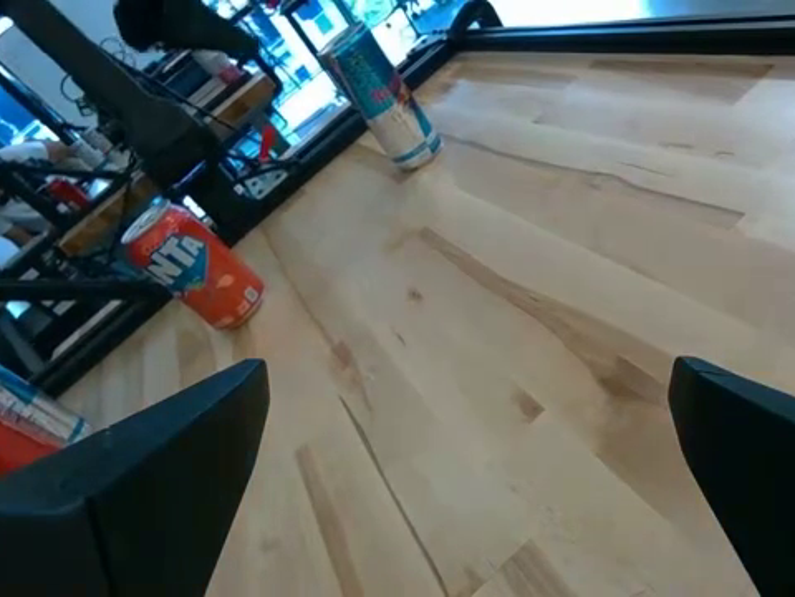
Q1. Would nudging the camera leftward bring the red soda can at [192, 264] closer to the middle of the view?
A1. Yes

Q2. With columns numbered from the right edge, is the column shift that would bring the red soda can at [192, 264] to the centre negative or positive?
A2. Negative

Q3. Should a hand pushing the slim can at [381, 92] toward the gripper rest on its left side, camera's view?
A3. Yes

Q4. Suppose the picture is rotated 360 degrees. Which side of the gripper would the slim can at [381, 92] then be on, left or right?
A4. Left

